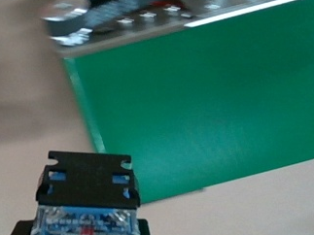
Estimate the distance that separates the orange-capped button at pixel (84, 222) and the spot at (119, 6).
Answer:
138 mm
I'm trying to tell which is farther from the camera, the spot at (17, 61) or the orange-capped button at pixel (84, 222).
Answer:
The spot at (17, 61)
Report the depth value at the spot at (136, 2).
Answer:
221 mm
